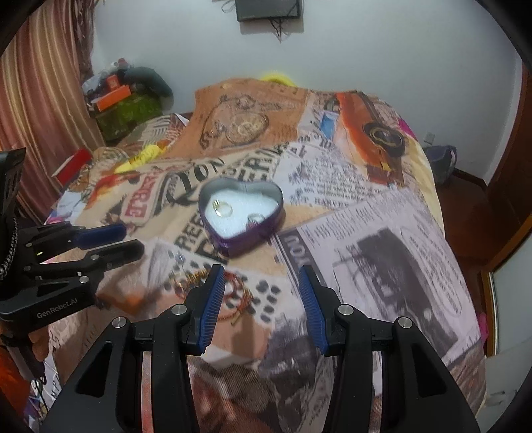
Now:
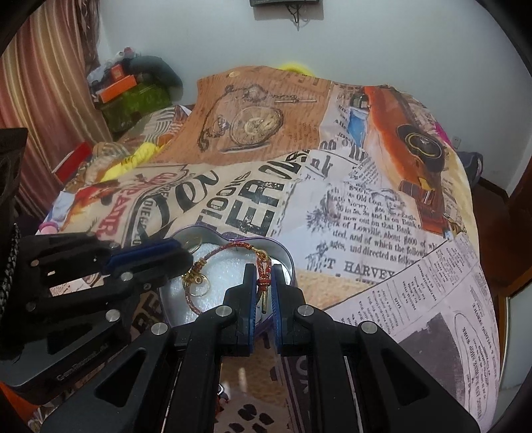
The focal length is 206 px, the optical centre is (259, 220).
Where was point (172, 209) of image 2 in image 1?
[192, 182]
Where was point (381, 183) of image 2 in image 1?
[342, 160]
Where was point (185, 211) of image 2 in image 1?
[202, 182]
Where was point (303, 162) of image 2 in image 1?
[284, 148]
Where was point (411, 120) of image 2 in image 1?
[375, 117]
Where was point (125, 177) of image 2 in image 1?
[142, 168]
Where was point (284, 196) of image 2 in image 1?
[273, 165]
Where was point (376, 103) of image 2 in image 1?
[346, 106]
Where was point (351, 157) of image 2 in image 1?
[321, 145]
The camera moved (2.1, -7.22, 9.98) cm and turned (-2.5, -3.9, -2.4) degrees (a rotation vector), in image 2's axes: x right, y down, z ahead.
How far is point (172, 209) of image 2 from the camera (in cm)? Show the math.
Same point in image 1: (192, 182)
Lens distortion: too large to triangulate
Estimated depth ≈ 24.7 cm
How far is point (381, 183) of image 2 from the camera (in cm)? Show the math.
Same point in image 1: (342, 160)
Lens distortion: too large to triangulate
Estimated depth ≈ 27.7 cm
